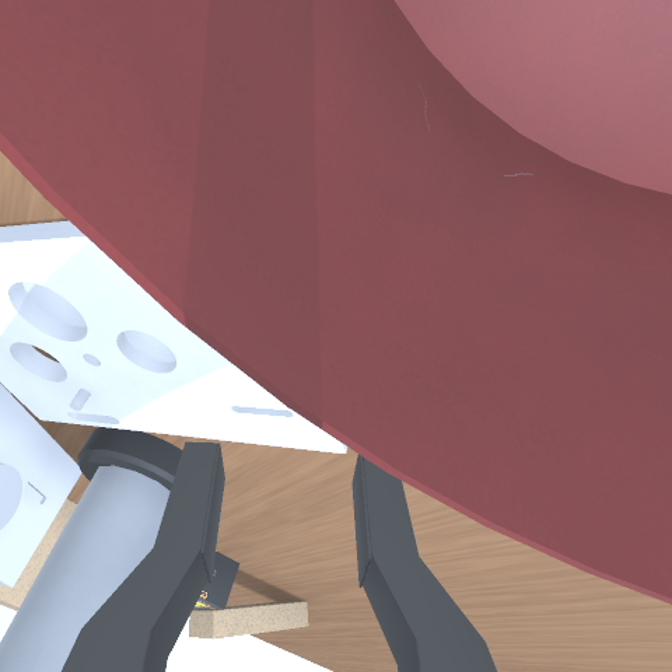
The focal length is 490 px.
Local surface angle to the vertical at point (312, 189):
2 deg
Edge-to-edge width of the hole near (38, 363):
3 cm
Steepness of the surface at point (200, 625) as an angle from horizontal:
66 deg
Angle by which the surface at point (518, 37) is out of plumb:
90 deg
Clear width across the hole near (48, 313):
4 cm
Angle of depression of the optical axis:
41 deg
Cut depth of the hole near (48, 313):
1 cm
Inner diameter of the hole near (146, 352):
3 cm
